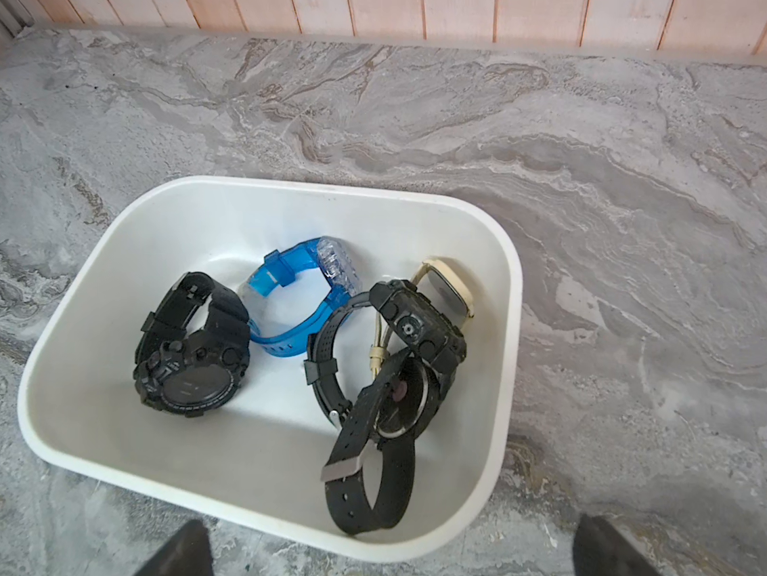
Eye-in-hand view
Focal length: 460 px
Which side of the chunky black watch at pixel <187, 375> is the blue watch at pixel <323, 253> on, right or left?
Right.
Which side edge of the image does the blue watch at pixel <323, 253> manage to be nearer to than the chunky black watch at pixel <187, 375>, right or left?
Right.
Suppose the picture is rotated 270 degrees clockwise. Is the white storage box at pixel <237, 463> then in the top or bottom half?
Bottom.
